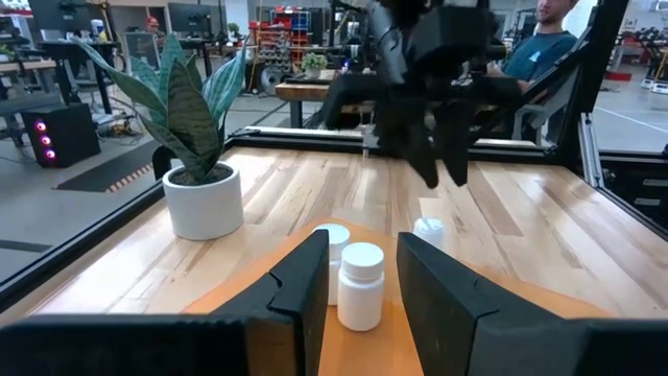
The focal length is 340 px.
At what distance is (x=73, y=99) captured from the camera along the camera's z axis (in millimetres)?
3502

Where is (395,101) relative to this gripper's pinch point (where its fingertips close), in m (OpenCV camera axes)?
(0.040, -0.095, 0.180)

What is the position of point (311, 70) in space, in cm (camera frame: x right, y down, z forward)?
(-15.1, -72.5, 203.9)

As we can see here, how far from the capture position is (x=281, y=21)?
4160 millimetres

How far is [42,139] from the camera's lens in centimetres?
279.9

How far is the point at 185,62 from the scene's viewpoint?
363mm

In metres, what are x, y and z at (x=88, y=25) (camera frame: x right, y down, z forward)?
(-2.824, -1.875, 3.800)

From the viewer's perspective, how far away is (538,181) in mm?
640

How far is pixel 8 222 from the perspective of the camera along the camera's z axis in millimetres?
2048

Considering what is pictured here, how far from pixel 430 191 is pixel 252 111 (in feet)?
12.138

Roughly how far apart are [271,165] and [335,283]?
417mm

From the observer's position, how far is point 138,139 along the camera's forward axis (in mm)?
3675

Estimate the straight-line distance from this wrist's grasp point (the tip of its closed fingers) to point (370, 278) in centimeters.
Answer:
18.0

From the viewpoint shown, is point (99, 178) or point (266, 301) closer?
point (266, 301)

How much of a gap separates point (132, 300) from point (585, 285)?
47.7 cm

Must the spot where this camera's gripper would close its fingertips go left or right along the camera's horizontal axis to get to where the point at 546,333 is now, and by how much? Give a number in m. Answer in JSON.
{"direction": "right", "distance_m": 0.016}

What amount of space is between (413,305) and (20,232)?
2661 millimetres

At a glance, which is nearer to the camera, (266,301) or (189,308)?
(266,301)

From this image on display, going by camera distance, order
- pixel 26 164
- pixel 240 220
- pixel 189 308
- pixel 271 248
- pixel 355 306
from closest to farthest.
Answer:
pixel 355 306, pixel 189 308, pixel 271 248, pixel 240 220, pixel 26 164

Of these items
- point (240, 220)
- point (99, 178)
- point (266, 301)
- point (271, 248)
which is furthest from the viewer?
point (99, 178)

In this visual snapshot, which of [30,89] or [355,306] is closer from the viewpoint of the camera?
[355,306]

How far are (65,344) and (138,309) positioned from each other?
34.4cm

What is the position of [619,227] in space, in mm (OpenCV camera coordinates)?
(412, 53, 486)

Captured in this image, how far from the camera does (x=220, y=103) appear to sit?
0.418 meters

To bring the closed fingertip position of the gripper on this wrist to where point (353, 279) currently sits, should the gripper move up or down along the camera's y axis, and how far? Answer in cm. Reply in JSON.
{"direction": "down", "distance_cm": 5.5}

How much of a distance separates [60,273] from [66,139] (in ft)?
10.826

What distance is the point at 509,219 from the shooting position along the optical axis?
50.0 centimetres
